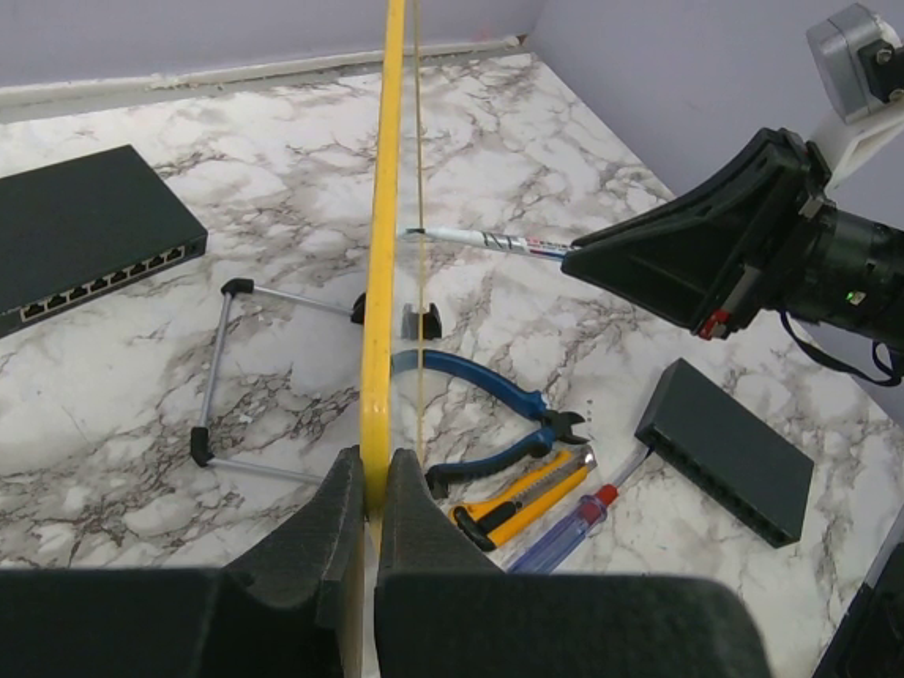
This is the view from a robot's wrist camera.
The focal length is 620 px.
- In standard image coordinates, where y grows downward, which of the white marker @ (521, 245) or the screwdriver @ (570, 532) has the smaller y value?
[A] the screwdriver [B] the white marker
- [B]
- If the yellow utility knife @ (489, 521) were reflected across the gripper in the camera view, which side of the gripper would it end up on, right or left?
[A] left [B] right
- [A]
- If the camera had to face away from the black box @ (27, 245), which way would it rotate, right or left?
[A] right [B] left
- [A]
